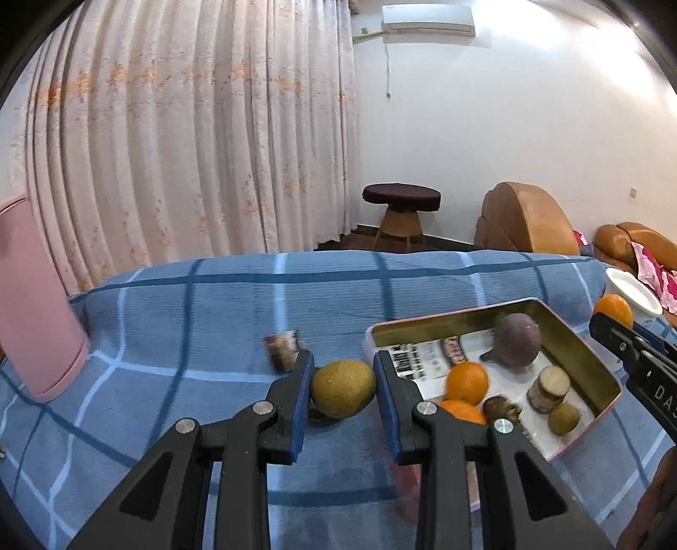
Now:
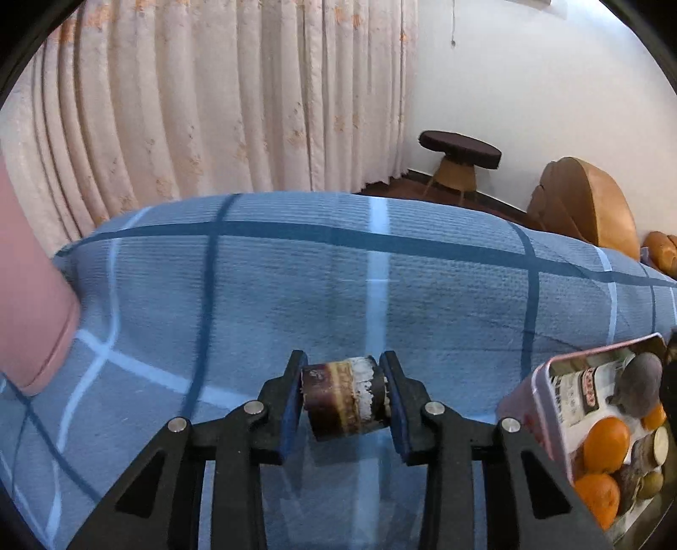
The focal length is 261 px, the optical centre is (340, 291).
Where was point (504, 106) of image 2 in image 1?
[440, 148]
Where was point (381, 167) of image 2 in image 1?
[331, 226]
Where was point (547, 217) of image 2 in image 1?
[490, 243]
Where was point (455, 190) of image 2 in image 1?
[401, 237]
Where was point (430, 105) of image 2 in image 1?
[372, 160]
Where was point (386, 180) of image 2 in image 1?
[337, 238]
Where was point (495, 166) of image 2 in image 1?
[437, 207]
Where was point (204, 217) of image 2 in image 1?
[182, 273]
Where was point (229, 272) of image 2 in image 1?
[199, 304]
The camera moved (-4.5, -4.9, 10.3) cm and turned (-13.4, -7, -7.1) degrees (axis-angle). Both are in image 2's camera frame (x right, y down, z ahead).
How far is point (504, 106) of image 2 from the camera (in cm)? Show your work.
Match in image 1: (440, 148)
Lens distortion: too large to triangulate
Estimated depth ≈ 138.2 cm
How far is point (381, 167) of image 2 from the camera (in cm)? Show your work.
Match in image 1: (331, 226)
Lens distortion: too large to triangulate
Estimated depth ≈ 186.8 cm
